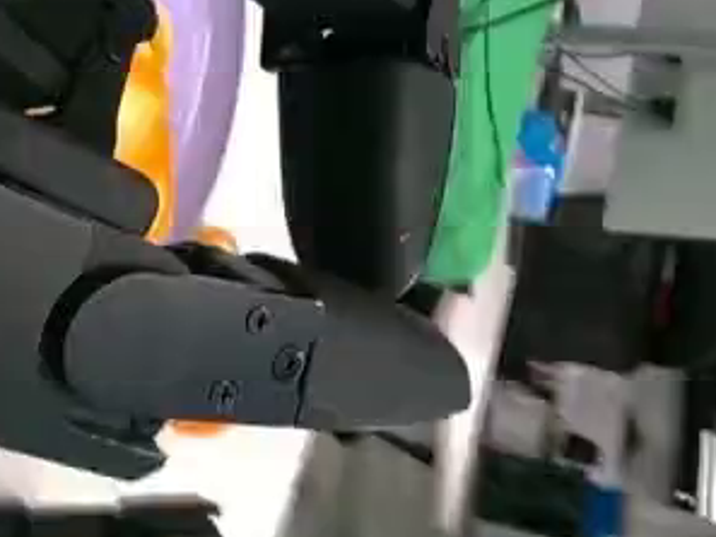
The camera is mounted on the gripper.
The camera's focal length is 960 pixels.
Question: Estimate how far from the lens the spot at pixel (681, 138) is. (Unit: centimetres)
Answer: 128.9 cm.

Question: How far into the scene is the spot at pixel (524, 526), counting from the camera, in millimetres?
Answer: 5524 mm.

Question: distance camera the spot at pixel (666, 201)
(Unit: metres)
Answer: 1.238 m.

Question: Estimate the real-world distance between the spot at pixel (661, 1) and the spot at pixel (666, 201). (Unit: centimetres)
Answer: 40.9 cm.

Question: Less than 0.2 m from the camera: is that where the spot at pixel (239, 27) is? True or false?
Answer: False.

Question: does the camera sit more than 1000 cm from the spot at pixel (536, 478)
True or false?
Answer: False.

